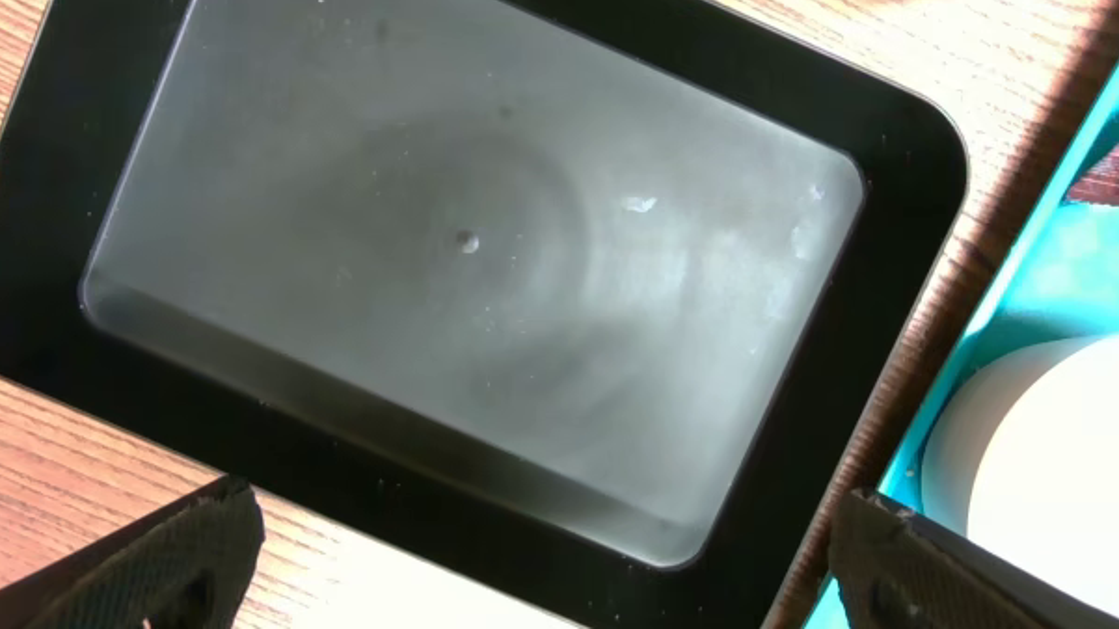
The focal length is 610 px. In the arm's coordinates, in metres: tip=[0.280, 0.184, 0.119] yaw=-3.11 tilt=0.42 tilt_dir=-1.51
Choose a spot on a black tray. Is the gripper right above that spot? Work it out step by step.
Black tray: pixel (311, 443)
Spot straight below the gripper: (549, 374)
Offset right in the image ≈ -0.086 m
Offset up in the image ≈ -0.025 m
Image right, in the arm's axes = (cos(yaw), sin(yaw)) = (cos(-3.11), sin(-3.11)) = (-1.000, -0.032)
Image up, in the arm's axes = (-sin(yaw), cos(yaw)) = (0.032, -1.000)
Move = offset right × image right + offset up × image up = -0.086 × (-1.000, -0.032) + (-0.025) × (0.032, -1.000) = (0.085, 0.028) m
Goal = tip + move = (0.280, 0.184) + (0.085, 0.028) = (0.365, 0.212) m
Distance to move = √(0.085² + 0.028²) = 0.089 m
Lined up (within 0.02 m)? 0.089 ≥ 0.02, so no
